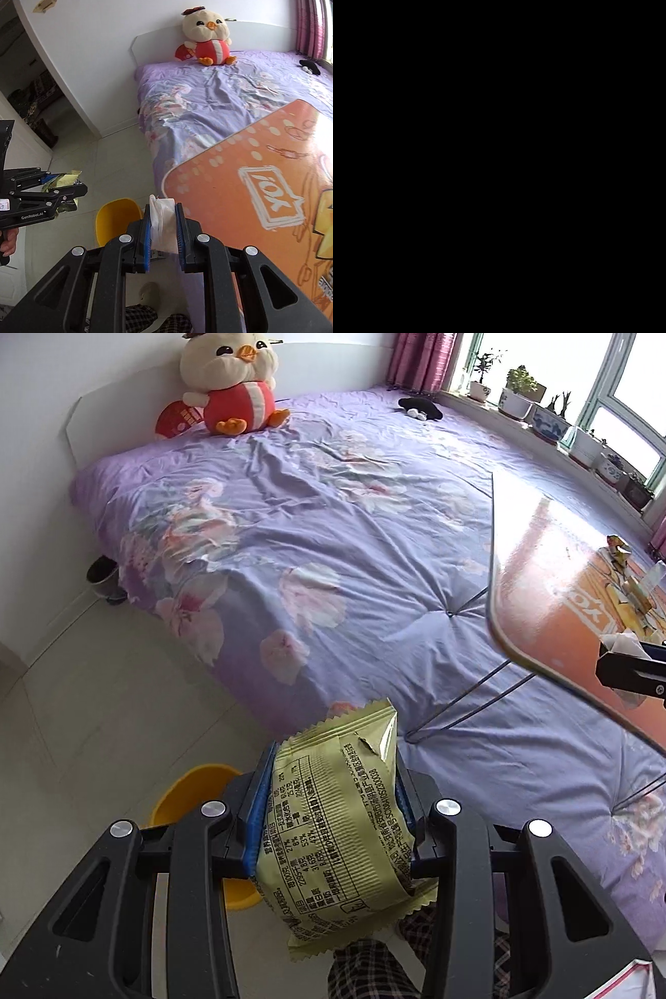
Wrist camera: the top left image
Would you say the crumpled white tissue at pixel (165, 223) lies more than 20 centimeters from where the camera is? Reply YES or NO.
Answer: NO.
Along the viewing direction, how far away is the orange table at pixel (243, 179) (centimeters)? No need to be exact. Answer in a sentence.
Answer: Seen from the camera, the orange table at pixel (243, 179) lies at a depth of 17 centimeters.
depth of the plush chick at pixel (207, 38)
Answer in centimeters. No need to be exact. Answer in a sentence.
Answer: From the viewpoint of this photo, the plush chick at pixel (207, 38) is 72 centimeters away.
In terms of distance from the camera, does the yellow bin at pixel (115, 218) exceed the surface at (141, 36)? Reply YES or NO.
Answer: NO.
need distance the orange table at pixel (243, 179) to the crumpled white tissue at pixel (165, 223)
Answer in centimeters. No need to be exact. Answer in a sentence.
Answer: The actual distance between the orange table at pixel (243, 179) and the crumpled white tissue at pixel (165, 223) is close to 11 centimeters.
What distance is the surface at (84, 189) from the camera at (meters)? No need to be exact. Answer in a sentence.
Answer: In camera coordinates, the surface at (84, 189) has a depth of 0.19 meters.
